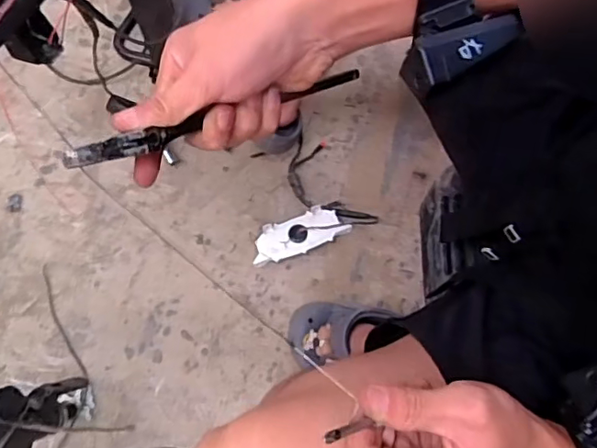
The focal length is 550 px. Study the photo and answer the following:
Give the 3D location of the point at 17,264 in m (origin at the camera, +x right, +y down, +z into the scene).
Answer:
(-0.427, 0.062, 0.835)

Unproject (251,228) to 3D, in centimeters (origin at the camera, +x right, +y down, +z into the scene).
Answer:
(-7.3, 0.6, 84.6)

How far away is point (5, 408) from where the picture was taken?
16.99 inches

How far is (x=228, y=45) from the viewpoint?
0.298 metres

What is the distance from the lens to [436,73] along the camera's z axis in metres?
0.317

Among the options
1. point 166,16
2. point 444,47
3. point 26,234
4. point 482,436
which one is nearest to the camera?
point 482,436

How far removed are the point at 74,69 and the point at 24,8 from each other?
2.033ft

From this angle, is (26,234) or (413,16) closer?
(413,16)

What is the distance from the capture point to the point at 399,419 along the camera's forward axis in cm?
27.6

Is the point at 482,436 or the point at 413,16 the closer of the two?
the point at 482,436

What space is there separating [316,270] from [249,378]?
0.185 metres

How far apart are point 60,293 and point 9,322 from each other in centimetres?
8.6

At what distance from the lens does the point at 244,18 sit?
30.0cm

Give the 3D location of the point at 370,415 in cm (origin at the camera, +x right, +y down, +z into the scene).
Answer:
(3.6, 9.5, 27.2)

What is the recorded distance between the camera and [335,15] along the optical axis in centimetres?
31.1

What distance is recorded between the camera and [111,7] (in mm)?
959

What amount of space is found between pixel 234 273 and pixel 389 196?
26.6 centimetres

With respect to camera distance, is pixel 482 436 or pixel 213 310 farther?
pixel 213 310

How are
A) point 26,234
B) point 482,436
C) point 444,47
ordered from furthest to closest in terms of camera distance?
point 26,234
point 444,47
point 482,436

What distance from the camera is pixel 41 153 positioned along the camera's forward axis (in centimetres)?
88.2

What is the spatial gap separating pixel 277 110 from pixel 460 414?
0.201 m

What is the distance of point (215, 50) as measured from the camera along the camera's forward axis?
299 mm

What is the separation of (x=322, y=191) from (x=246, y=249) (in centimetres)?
14.8
